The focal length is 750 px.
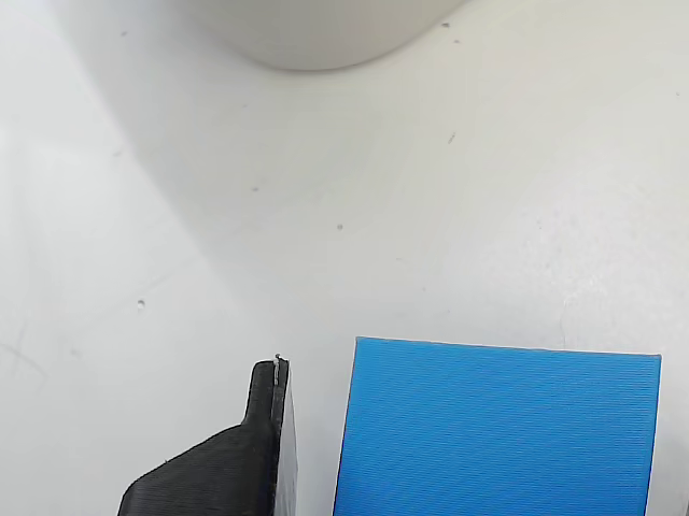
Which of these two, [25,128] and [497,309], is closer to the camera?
[497,309]

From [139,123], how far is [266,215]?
5.2cm

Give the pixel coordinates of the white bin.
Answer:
(313, 31)

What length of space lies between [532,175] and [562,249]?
19 mm

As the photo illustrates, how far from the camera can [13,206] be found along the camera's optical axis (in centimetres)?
19.9

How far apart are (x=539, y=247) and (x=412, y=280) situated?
0.096 feet

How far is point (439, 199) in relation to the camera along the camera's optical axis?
169mm

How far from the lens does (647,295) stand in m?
0.151

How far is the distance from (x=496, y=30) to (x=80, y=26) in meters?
0.135

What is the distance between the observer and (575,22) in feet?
0.582

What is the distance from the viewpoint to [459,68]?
0.180 m

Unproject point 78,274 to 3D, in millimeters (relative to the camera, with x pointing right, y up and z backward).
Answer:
(-77, -4, -186)

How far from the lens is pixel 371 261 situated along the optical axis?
0.551ft

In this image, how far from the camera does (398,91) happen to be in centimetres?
18.1

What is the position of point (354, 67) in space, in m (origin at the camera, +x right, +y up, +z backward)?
(-0.003, 0.050, -0.187)

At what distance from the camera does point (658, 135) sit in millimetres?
162

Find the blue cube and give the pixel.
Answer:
(496, 431)
